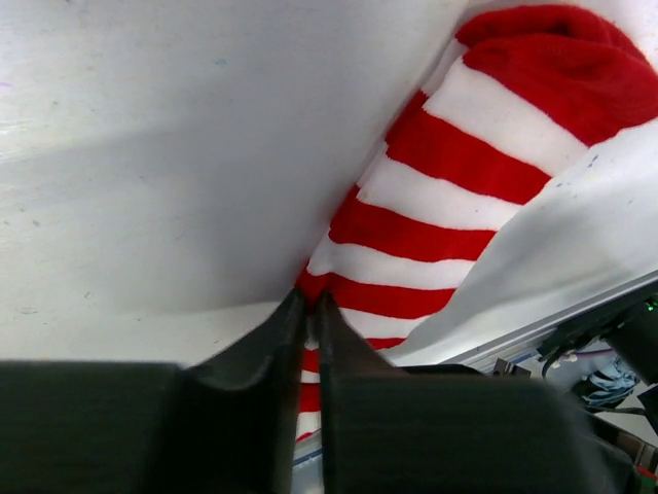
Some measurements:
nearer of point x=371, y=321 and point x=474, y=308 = point x=371, y=321
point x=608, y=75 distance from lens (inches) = 4.1
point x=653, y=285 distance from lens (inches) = 15.2
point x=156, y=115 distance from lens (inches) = 3.2
